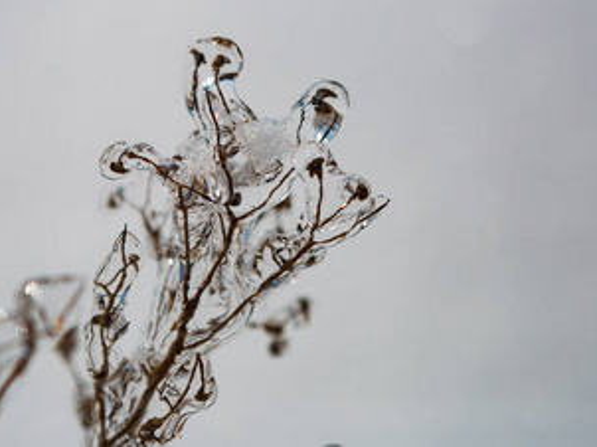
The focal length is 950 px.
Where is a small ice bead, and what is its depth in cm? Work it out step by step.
Location: (321, 111)
Opposite edges: (303, 141), (337, 84)
Apparent size = sqrt((337 - 303)^2 + (141 - 84)^2) = 66 px
Physical size: about 1.2 cm
Depth = focal length * physical size / apparent size = 950 * 1.2 / 66 = 17.3 cm
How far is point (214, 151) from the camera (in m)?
0.169
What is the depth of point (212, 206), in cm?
16.8
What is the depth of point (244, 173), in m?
0.169
